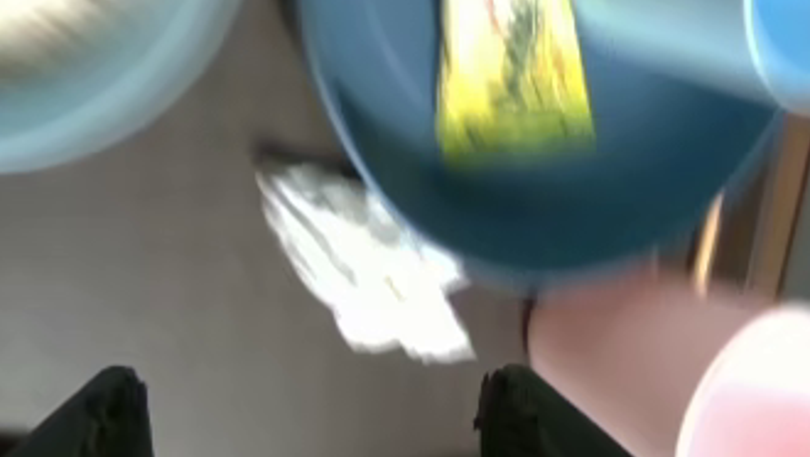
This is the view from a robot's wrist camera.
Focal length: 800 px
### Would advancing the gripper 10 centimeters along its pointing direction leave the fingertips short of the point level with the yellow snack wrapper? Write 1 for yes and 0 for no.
1

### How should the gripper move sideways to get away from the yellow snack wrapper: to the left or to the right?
left

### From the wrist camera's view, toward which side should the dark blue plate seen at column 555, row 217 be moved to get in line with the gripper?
left

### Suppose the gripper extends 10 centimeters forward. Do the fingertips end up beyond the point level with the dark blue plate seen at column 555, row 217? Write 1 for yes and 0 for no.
0

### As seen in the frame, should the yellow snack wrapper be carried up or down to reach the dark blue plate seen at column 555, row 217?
down

